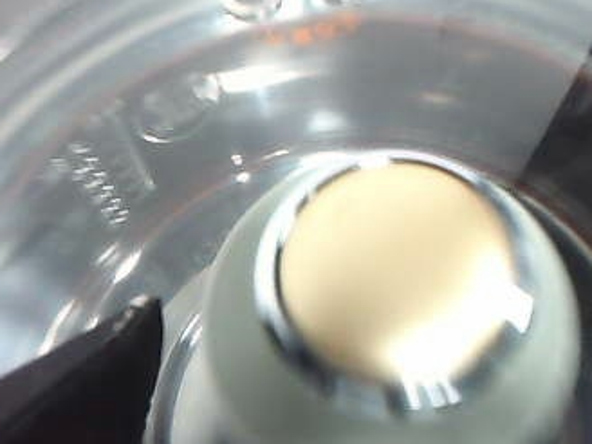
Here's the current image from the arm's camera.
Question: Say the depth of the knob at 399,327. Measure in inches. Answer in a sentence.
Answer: The estimated depth of the knob at 399,327 from the camera is 5.4 inches.

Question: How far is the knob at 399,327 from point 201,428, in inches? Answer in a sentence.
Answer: The actual distance between the knob at 399,327 and point 201,428 is close to 5.7 inches.

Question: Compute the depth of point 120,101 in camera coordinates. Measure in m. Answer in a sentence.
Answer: The z-distance from the camera to point 120,101 is 0.234 metres.

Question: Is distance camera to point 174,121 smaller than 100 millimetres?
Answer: no

